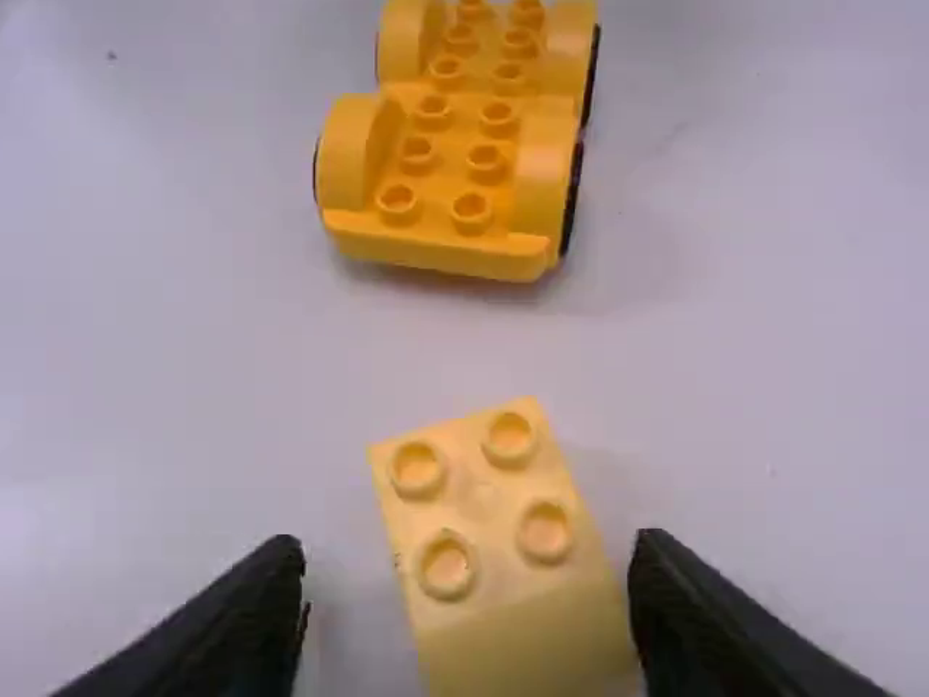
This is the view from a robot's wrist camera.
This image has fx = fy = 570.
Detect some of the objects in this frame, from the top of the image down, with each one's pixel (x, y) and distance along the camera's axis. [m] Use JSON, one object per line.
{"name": "orange toy car base", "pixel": [466, 159], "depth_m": 0.127}
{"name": "light yellow toy block", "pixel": [510, 588], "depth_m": 0.083}

